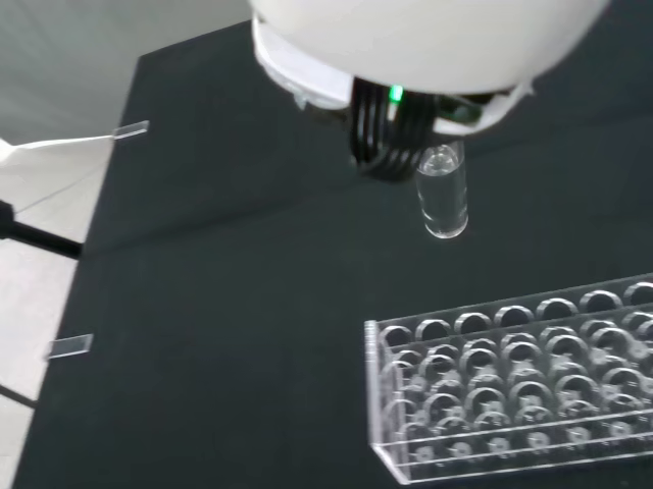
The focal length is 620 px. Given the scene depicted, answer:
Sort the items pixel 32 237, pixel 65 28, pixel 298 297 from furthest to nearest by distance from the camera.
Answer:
pixel 65 28 → pixel 32 237 → pixel 298 297

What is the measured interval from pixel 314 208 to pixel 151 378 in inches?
8.02

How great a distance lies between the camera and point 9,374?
1436mm

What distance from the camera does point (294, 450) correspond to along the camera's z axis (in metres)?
0.438

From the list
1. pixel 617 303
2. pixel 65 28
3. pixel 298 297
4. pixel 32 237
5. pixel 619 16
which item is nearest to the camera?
pixel 617 303

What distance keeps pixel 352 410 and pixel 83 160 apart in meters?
1.590

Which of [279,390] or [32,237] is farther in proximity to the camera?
[32,237]

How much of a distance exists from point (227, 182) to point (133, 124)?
19.3 centimetres

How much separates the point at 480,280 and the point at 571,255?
68mm

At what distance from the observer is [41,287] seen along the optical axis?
157.5cm

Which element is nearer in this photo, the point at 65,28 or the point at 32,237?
the point at 32,237

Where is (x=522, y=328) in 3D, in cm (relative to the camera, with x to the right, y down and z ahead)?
(13.1, 5.7, 42.6)

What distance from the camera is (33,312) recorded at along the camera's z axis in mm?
1533

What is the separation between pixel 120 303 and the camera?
57.9 cm

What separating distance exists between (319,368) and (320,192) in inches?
7.12

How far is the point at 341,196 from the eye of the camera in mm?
569

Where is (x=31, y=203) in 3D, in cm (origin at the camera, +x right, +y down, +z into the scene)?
(-84.0, -12.0, 177.3)

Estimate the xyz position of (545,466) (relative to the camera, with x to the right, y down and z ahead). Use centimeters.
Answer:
(13.1, 13.4, 38.1)

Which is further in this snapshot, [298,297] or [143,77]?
[143,77]

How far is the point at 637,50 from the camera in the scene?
55.6 cm

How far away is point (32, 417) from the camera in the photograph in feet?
1.759

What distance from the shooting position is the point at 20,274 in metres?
1.628

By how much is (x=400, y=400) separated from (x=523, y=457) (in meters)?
0.082
